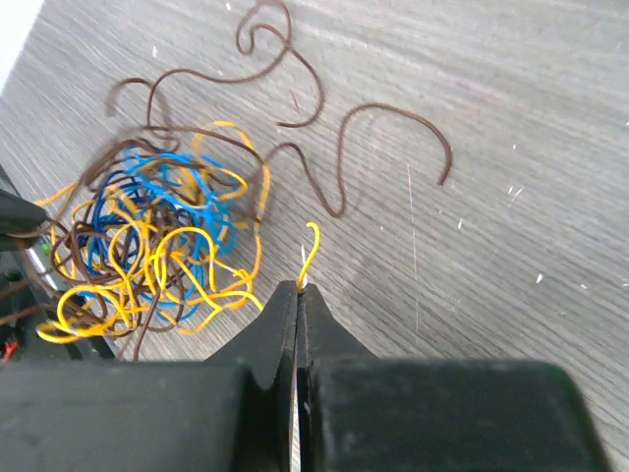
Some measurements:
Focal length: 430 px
Along the viewing direction, how far away is the surface at 618,348? (in centimeters)
14 centimeters
Distance between the surface at 208,179 and the surface at 244,176 please
(in centimeters)
2 centimeters
how far between the surface at 86,105 and the surface at 506,324
(in centimeters)
34 centimeters
Who's farther from the camera here, the surface at 506,324 or the surface at 208,179?
The surface at 208,179
Estimate the distance from the camera to the surface at 588,289. (in centimeters)
14 centimeters
At what distance from the camera does the surface at 211,272 appear? (in centimeters)
22 centimeters
